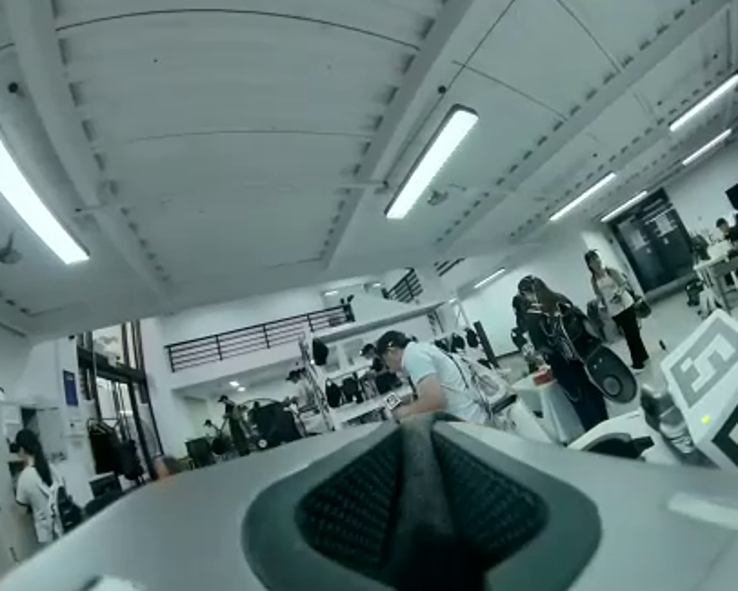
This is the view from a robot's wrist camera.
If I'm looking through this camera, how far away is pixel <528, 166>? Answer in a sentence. It's 2.84 metres away.
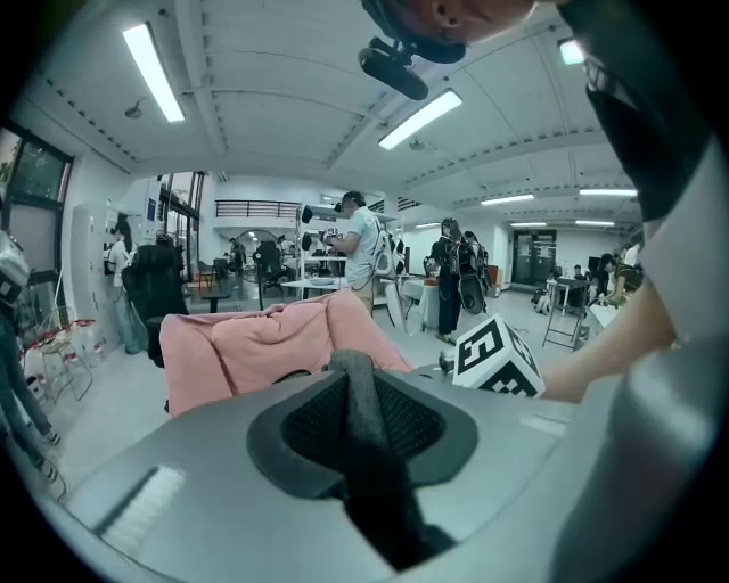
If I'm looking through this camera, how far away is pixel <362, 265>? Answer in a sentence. It's 1.36 metres away.
